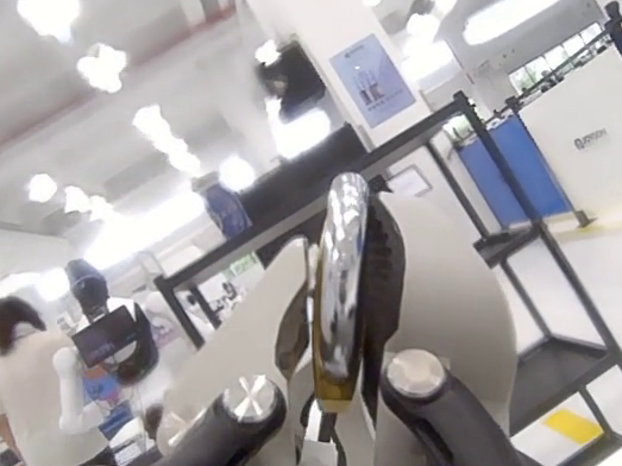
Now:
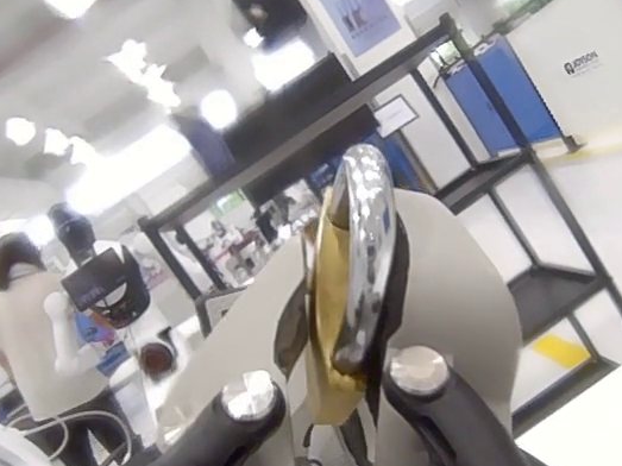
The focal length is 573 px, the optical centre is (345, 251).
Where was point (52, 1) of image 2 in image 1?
[83, 67]
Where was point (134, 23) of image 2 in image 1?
[160, 89]
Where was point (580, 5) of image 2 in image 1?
[590, 85]
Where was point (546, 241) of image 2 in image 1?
[558, 314]
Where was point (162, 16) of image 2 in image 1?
[186, 84]
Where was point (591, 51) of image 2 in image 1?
[601, 128]
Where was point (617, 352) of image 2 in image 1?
out of view
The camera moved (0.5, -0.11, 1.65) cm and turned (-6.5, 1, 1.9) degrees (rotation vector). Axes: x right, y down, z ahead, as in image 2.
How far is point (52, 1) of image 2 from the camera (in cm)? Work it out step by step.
In image 1: (83, 67)
Lens distortion: small
With the camera's turn undone = (83, 67) rotated by (6.5, -1, -1.9) degrees = (52, 0)
Parallax in y = 0 - 1 = -1 px, too small to triangulate
Estimated depth ≈ 500.5 cm
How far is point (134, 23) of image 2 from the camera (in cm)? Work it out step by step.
In image 1: (160, 89)
Lens distortion: small
With the camera's turn undone = (160, 89) rotated by (6.5, -1, -1.9) degrees = (135, 22)
Parallax in x = 135 - 134 = 1 px, too small to triangulate
Estimated depth ≈ 573.0 cm
